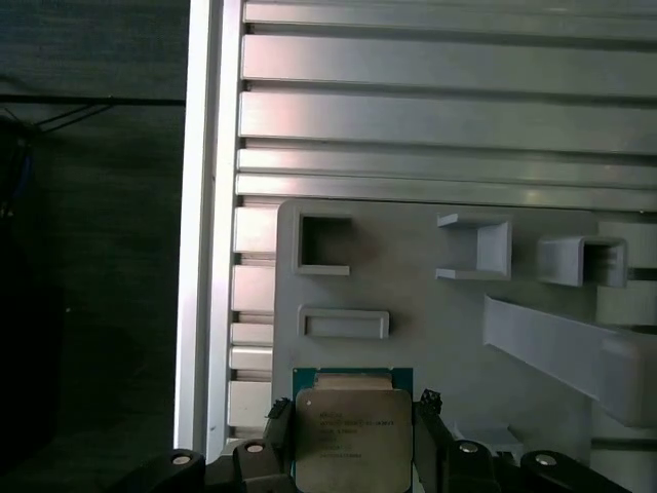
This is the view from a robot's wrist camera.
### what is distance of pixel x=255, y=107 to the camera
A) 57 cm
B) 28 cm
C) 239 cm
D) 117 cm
B) 28 cm

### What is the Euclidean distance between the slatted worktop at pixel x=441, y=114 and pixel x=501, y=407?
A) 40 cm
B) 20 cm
B) 20 cm

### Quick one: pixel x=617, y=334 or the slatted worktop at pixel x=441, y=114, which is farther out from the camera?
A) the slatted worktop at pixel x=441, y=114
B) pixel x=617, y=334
A) the slatted worktop at pixel x=441, y=114

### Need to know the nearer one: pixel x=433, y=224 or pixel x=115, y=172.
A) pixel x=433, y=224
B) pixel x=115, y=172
A) pixel x=433, y=224

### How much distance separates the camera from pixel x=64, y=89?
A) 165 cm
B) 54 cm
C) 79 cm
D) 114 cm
D) 114 cm

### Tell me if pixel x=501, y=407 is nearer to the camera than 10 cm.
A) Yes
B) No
B) No

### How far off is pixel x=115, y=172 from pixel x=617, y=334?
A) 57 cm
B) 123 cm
B) 123 cm

